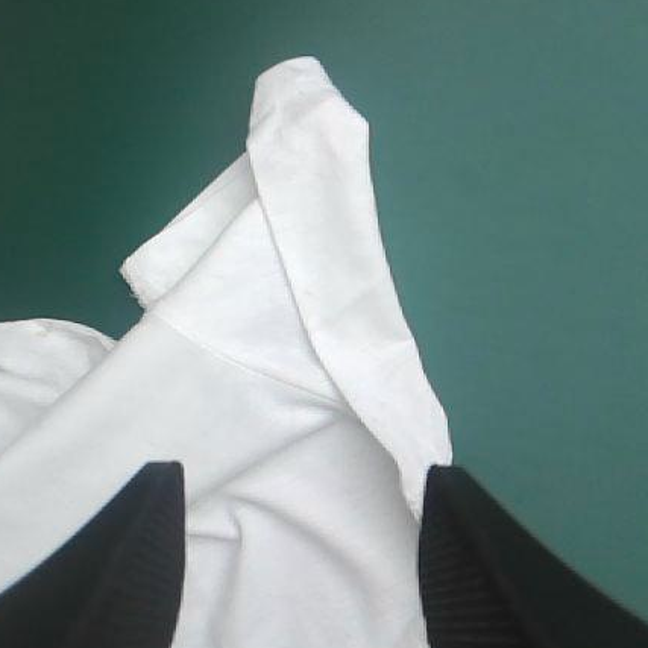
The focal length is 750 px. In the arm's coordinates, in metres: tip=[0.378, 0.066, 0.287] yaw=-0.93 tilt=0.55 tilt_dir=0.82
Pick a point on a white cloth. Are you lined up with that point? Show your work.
White cloth: at (267, 371)
Where the gripper would land: (345, 477)
Offset right in the image: about -0.035 m
Offset up in the image: about 0.045 m
Image right, in the arm's axes = (cos(yaw), sin(yaw)) = (cos(-0.93), sin(-0.93)) = (0.598, -0.802)
Image up, in the arm's axes = (-sin(yaw), cos(yaw)) = (0.802, 0.598)
Move = offset right * image right + offset up * image up = -0.035 * (0.598, -0.802) + 0.045 * (0.802, 0.598) = (0.015, 0.055) m
Goal = tip + move = (0.378, 0.066) + (0.015, 0.055) = (0.393, 0.121) m
Distance to move = sqrt(0.015^2 + 0.055^2) = 0.057 m
Lined up (within 0.02 m)? 0.057 >= 0.02, so no
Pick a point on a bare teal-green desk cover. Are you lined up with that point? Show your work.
Bare teal-green desk cover: at (577, 146)
Where the gripper would land: (345, 477)
Offset right in the image: about 0.101 m
Offset up in the image: about 0.148 m
Image right, in the arm's axes = (cos(yaw), sin(yaw)) = (cos(-0.93), sin(-0.93)) = (0.598, -0.802)
Image up, in the arm's axes = (-sin(yaw), cos(yaw)) = (0.802, 0.598)
Move = offset right * image right + offset up * image up = 0.101 * (0.598, -0.802) + 0.148 * (0.802, 0.598) = (0.179, 0.008) m
Goal = tip + move = (0.378, 0.066) + (0.179, 0.008) = (0.557, 0.074) m
Distance to move = sqrt(0.179^2 + 0.008^2) = 0.179 m
Lined up (within 0.02 m)? 0.179 >= 0.02, so no
